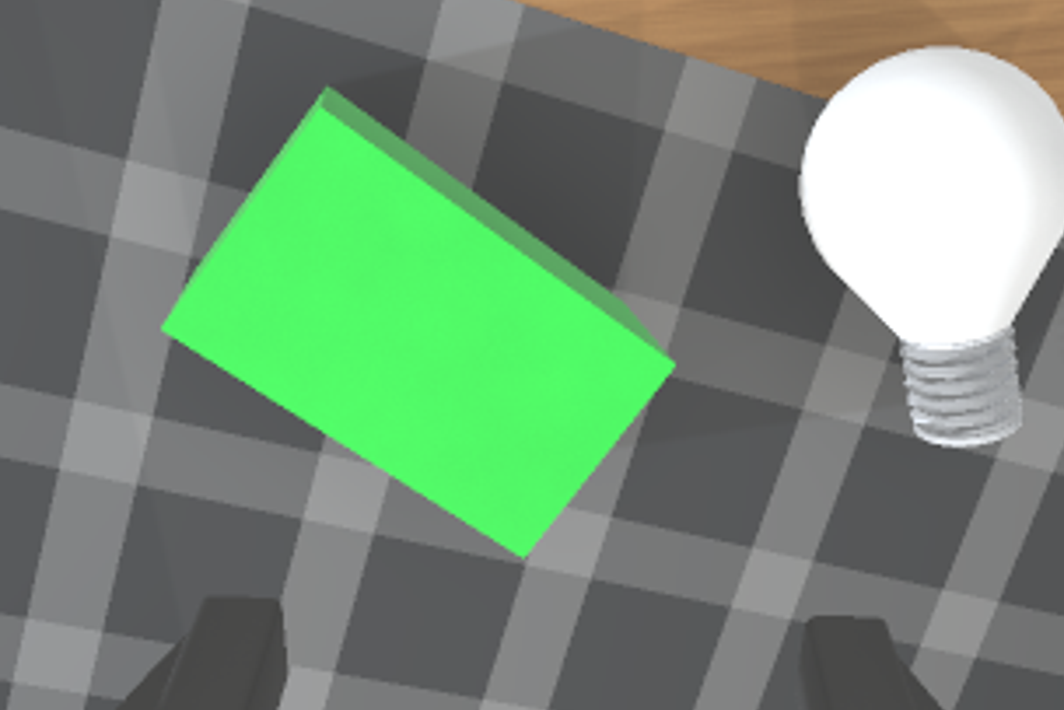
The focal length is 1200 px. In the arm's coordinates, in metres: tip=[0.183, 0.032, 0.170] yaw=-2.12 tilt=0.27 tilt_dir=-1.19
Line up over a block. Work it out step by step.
Block: at (418, 327)
Spot straight below the gripper: (471, 385)
Error right in the picture ≈ -0.010 m
Error up in the picture ≈ 0.013 m
Picture right, in the arm's axes = (cos(yaw), sin(yaw)) = (cos(-2.12), sin(-2.12)) = (-0.522, -0.853)
Picture up, in the arm's axes = (-sin(yaw), cos(yaw)) = (0.853, -0.522)
Move = error right · picture right + error up · picture up = -0.010 · (-0.522, -0.853) + 0.013 · (0.853, -0.522) = (0.016, 0.002) m
Target = tip + move = (0.183, 0.032) + (0.016, 0.002) = (0.199, 0.034) m
Distance to move = √(0.016² + 0.002²) = 0.016 m
Lined up before the move (within 0.02 m)? 0.016 < 0.02, so yes
